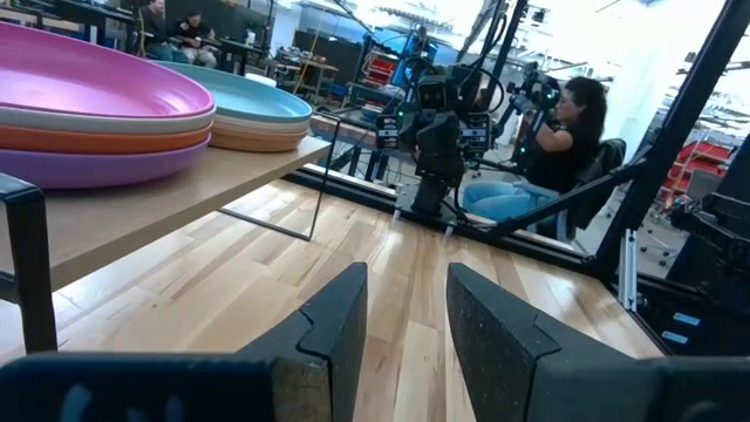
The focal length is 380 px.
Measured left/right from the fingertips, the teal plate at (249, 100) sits 16.7 centimeters left.
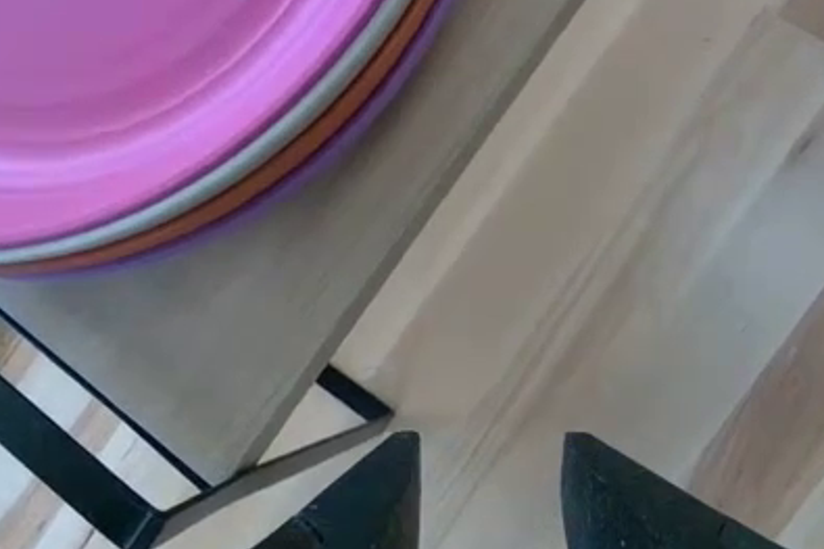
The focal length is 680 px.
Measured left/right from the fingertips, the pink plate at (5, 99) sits 10.2 centimeters left.
